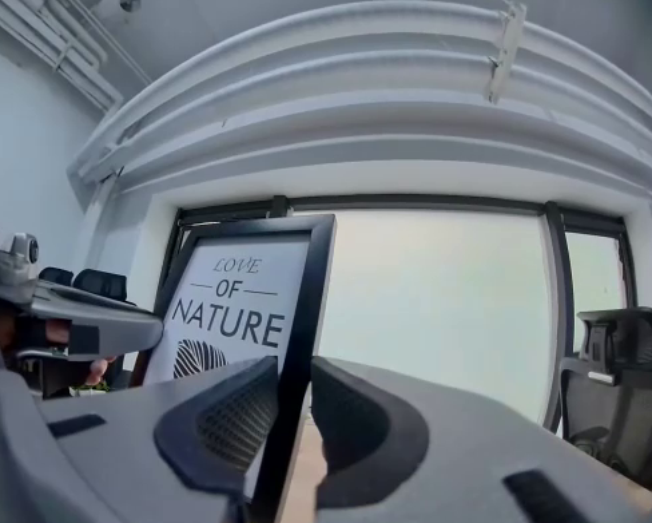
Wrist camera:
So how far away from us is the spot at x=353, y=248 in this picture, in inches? Measured from the camera, the spot at x=353, y=248 is 42.9 inches away.
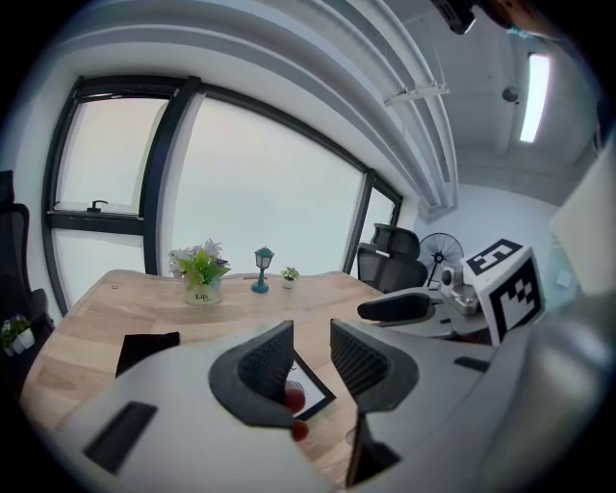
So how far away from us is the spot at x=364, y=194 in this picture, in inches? Measured from the camera, the spot at x=364, y=194 is 54.4 inches away.
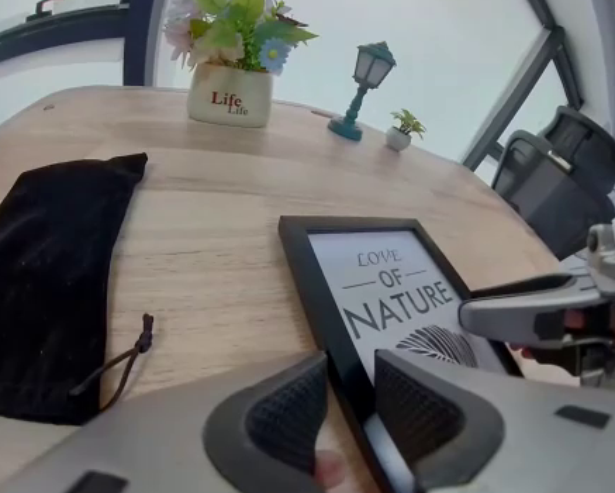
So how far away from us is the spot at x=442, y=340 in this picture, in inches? Measured from the camera, the spot at x=442, y=340 is 4.8 inches away.
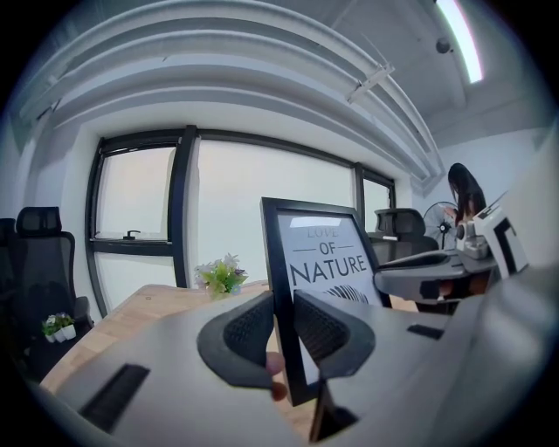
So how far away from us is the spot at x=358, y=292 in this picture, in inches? Measured from the camera, the spot at x=358, y=292 is 5.0 inches away.
